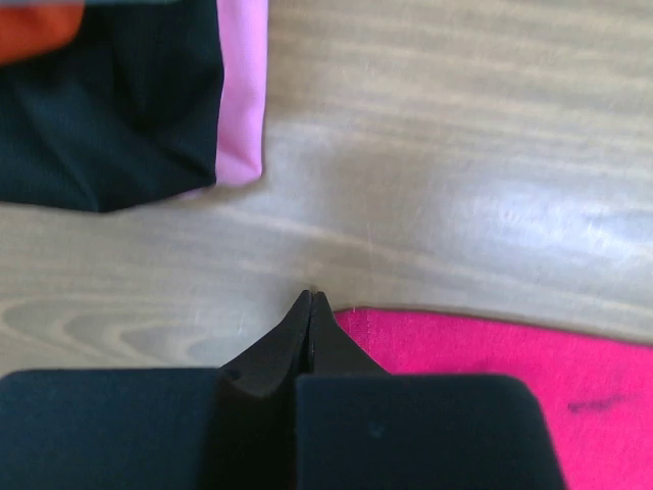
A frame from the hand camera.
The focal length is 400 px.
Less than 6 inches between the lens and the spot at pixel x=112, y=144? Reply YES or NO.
YES
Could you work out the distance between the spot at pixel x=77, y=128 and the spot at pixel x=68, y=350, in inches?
4.3 inches
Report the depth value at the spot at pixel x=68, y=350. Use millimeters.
162 millimeters
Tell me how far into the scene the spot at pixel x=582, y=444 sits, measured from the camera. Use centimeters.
15.6 centimeters
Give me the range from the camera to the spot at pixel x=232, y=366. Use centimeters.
8.0 centimeters
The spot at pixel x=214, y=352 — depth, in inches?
6.2 inches
